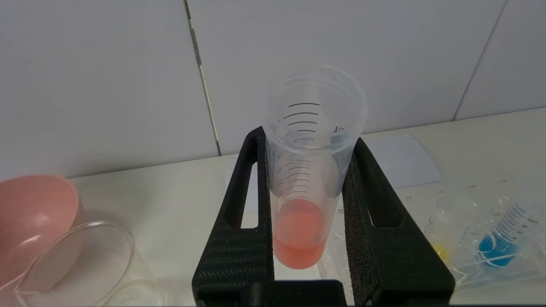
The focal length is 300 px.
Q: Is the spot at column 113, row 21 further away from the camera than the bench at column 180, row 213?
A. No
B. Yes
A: A.
